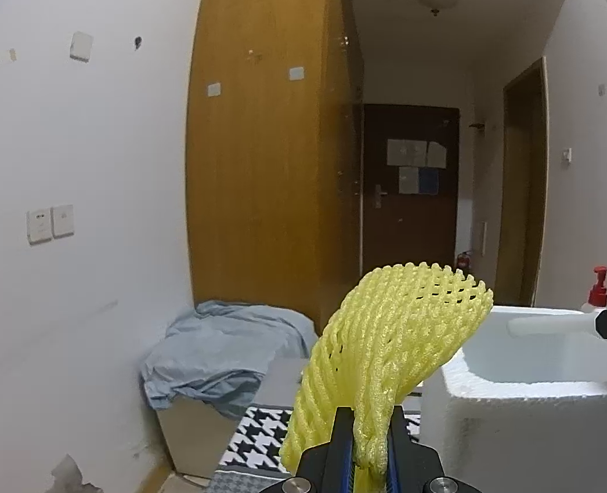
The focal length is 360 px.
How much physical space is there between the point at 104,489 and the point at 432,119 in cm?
404.7

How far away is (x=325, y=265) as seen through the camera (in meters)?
1.62

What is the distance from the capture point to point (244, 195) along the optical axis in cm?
147.3

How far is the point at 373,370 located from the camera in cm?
10.4

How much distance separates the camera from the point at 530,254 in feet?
7.28

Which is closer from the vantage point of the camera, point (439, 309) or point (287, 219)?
point (439, 309)

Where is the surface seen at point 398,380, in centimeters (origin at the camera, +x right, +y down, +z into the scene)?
(2.9, 4.2, 10.3)

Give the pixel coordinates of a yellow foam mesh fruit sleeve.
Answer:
[394, 351]

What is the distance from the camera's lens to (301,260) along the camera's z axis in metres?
1.46

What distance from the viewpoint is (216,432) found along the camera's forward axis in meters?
1.06

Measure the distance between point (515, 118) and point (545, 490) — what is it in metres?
2.95

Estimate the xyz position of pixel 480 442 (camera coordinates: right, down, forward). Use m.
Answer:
(0.095, 0.105, 0.155)

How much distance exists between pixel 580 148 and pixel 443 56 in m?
2.40

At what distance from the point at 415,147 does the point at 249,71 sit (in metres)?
2.71

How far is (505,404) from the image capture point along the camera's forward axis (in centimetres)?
15.0

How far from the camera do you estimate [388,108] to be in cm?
368.3

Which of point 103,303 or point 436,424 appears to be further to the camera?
point 103,303

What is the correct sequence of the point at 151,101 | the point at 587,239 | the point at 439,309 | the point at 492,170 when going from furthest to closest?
the point at 492,170 → the point at 587,239 → the point at 151,101 → the point at 439,309
